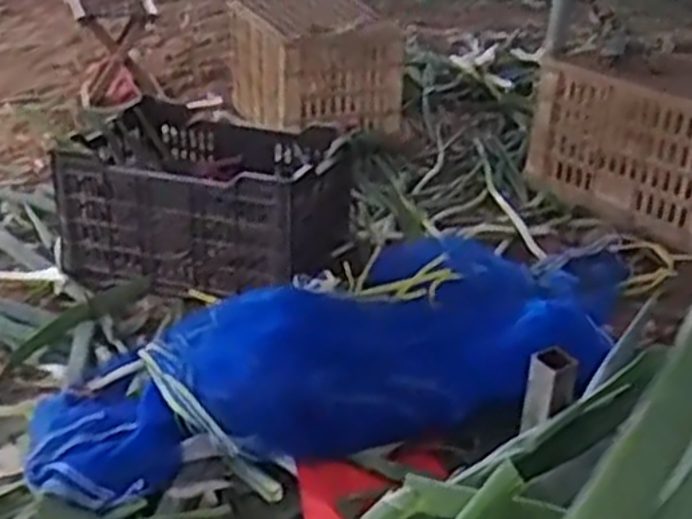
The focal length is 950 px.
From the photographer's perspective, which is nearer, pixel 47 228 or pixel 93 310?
pixel 93 310

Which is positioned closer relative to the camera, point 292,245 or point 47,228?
point 292,245

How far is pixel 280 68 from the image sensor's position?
7.479 ft

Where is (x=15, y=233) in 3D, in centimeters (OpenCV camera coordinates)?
(-64.0, -5.1, 185.4)

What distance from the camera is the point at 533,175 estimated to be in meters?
2.195

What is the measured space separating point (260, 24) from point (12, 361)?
126.1cm

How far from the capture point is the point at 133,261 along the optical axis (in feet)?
5.572

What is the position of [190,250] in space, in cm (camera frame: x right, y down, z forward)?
(-26.9, -1.5, 165.2)

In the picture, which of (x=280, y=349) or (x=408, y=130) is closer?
(x=280, y=349)

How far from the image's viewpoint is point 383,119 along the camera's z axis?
238.0cm

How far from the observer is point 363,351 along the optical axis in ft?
4.611

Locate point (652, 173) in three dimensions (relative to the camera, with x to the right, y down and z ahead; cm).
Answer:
(63.5, -17.9, 197.0)

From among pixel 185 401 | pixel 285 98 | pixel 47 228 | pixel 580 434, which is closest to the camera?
pixel 580 434

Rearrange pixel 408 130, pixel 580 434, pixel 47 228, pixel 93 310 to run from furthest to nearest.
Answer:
1. pixel 408 130
2. pixel 47 228
3. pixel 93 310
4. pixel 580 434

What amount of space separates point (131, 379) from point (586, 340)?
689 mm

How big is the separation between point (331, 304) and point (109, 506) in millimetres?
464

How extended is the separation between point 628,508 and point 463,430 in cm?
95.7

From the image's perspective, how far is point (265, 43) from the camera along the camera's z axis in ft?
7.887

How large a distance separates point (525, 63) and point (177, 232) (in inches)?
60.44

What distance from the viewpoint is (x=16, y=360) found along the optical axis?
1492 millimetres

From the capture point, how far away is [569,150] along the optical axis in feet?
6.822

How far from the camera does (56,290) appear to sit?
169.1cm

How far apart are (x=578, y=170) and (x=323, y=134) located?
24.30 inches
